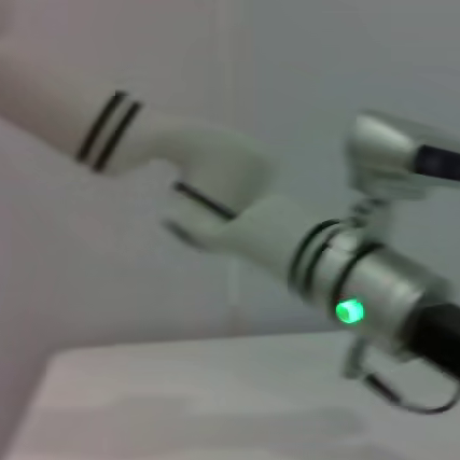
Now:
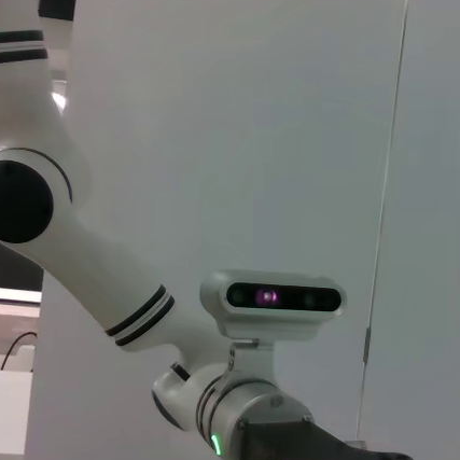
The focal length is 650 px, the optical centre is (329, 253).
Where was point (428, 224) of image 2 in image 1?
[271, 59]
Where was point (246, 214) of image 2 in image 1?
[69, 65]
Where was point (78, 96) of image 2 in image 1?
out of view
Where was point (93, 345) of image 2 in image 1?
out of view
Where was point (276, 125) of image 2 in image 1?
out of view
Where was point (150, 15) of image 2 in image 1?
out of view
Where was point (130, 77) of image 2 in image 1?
out of view
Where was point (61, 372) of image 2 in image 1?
out of view
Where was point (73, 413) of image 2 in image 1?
out of view
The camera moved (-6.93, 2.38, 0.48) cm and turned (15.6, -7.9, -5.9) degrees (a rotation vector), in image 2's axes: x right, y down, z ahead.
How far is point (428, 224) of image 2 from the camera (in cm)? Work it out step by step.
In image 1: (271, 59)
Lens distortion: small
With the camera's turn undone = (271, 59) rotated by (-15.6, 7.9, 5.9) degrees = (372, 241)
Disparity in x = 372 − 428 = -56 px
Pixels from centre = 372 − 329 = 43 px
Depth = (focal length × move right − pixels from centre × move ahead) ÷ disparity = (650 × (-6.93) − 43 × 0.48) ÷ (-56) = (-4504.5 − 20.64) ÷ (-56) = -4525.14 ÷ (-56) = 80.8 cm
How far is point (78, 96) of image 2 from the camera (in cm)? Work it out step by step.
In image 1: out of view, so can't triangulate
Depth by eye ≈ 76.5 cm
